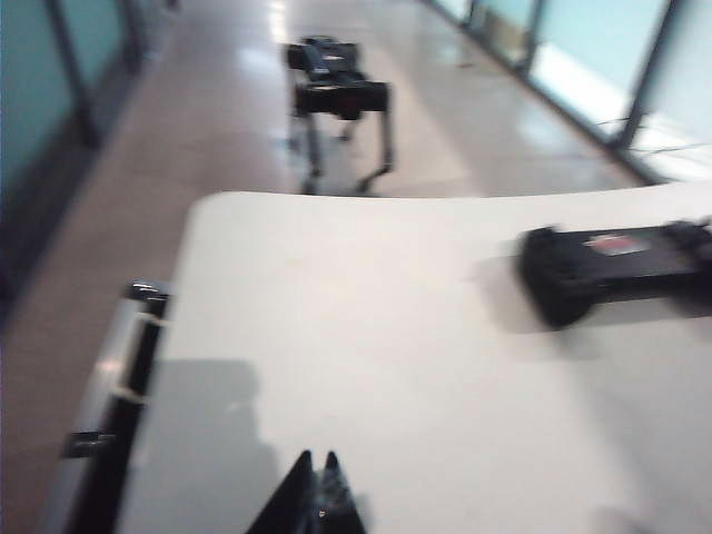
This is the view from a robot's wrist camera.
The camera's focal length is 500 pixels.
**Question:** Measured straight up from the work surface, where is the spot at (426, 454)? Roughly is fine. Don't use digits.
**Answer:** Zero millimetres.

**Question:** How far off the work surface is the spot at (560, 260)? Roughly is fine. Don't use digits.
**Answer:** Thirty millimetres.

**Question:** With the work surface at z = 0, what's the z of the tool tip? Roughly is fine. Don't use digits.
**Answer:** Two hundred twenty-four millimetres.

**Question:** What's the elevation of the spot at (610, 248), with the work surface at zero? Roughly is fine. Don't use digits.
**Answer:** Twenty-nine millimetres.

